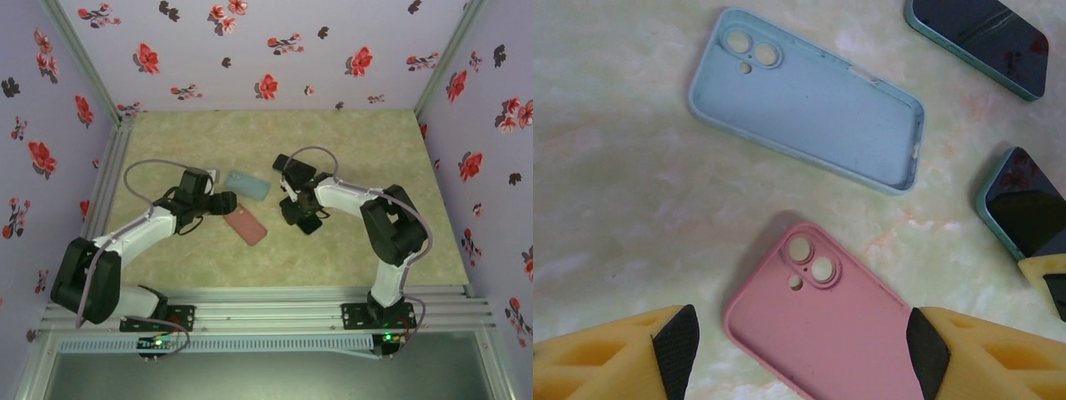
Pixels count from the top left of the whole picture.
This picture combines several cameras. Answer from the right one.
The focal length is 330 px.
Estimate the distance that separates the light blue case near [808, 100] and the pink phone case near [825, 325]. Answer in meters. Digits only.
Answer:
0.136
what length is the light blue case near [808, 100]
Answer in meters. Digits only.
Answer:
0.152
